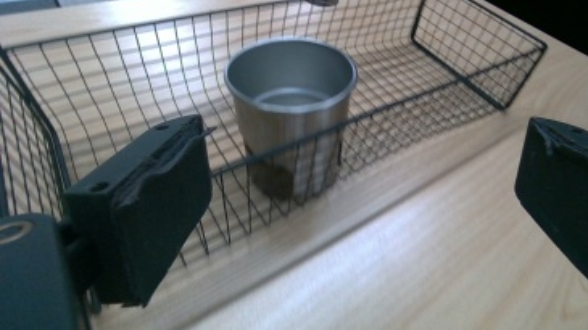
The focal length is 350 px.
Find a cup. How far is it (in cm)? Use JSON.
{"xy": [290, 113], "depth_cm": 18.0}
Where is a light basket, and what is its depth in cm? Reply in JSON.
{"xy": [482, 41], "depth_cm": 45.1}
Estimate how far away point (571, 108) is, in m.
0.38
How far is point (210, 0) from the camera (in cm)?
43.1
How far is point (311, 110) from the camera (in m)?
0.18
